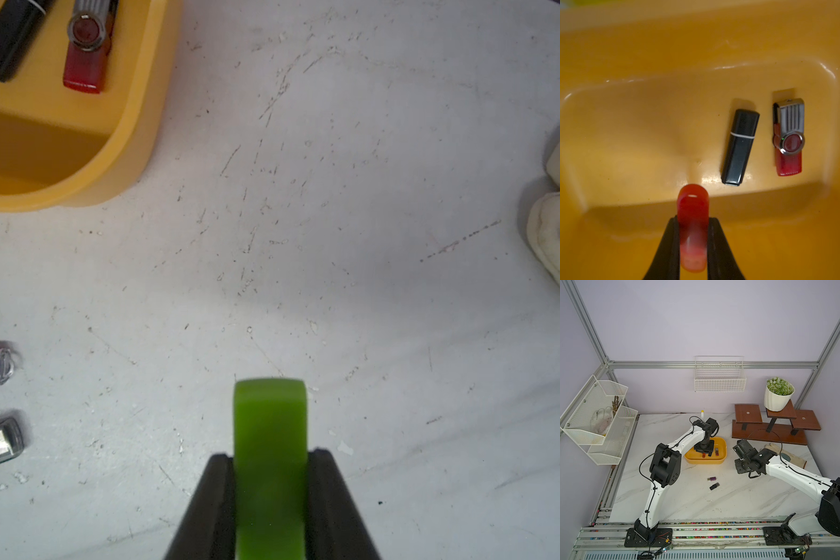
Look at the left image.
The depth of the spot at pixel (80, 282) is 19 cm.
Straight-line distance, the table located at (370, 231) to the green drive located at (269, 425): 15 cm.
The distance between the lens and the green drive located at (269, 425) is 8 cm.
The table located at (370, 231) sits 21 cm from the camera.
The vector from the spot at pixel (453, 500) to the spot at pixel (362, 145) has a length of 20 cm.
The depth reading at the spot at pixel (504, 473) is 22 cm.
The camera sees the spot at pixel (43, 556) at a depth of 19 cm.
